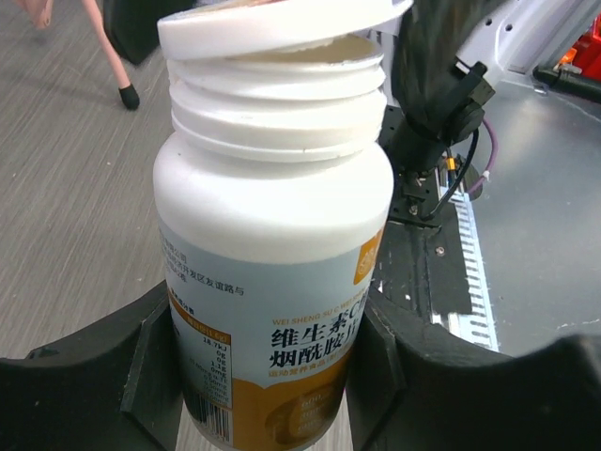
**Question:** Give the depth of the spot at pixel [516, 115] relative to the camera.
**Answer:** roughly 66 cm

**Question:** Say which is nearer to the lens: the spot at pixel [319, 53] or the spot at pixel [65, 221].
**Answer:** the spot at pixel [319, 53]

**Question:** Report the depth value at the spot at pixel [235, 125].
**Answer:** roughly 6 cm

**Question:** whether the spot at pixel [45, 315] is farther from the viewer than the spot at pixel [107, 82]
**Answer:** no

